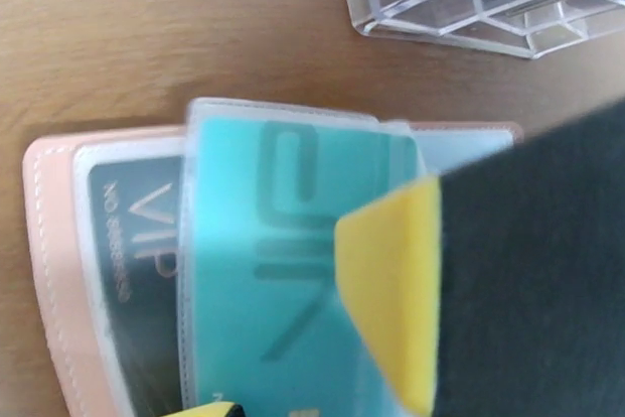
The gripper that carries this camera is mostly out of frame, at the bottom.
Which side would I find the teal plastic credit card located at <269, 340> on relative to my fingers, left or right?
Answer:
left
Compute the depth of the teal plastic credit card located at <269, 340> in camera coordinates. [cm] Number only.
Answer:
9.4
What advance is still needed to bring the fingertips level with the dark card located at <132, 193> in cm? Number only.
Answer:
2.4
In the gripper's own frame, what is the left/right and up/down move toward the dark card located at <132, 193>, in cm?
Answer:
5.5 left and 4.6 up
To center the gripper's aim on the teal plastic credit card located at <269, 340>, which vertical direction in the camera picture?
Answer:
up
